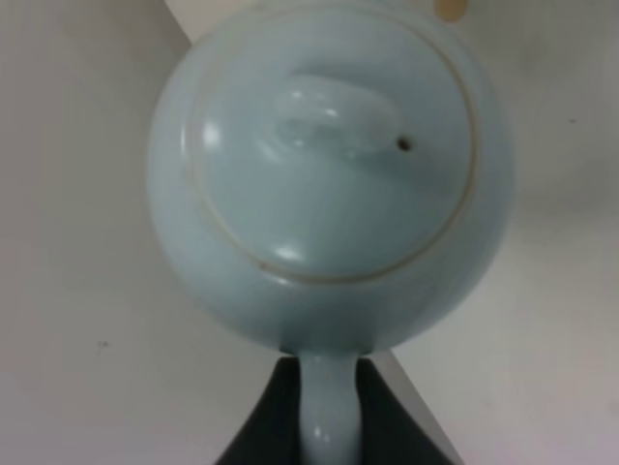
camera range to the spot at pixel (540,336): 252 millimeters.
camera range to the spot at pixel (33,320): 310 millimeters.
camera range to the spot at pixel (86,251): 326 millimeters.
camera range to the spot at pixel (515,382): 279 millimeters.
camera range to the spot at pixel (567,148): 192 millimeters.
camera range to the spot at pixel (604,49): 167 millimeters.
